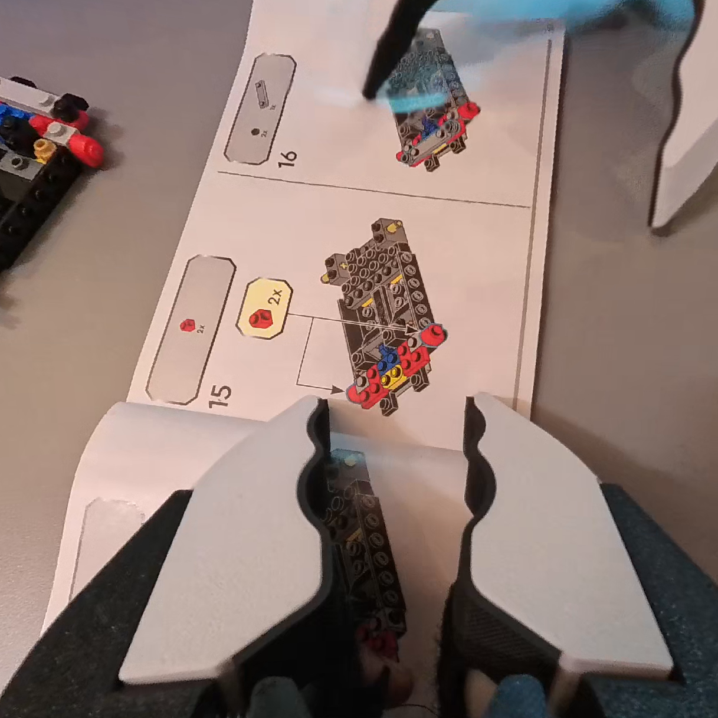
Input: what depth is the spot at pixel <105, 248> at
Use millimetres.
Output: 188
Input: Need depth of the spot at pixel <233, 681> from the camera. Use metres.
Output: 0.058
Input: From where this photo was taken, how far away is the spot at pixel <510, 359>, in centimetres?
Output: 15.3
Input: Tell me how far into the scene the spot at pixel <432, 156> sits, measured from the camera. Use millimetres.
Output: 192
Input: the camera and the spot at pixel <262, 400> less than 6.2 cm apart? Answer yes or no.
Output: No
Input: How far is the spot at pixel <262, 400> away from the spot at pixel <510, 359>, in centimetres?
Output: 8.1
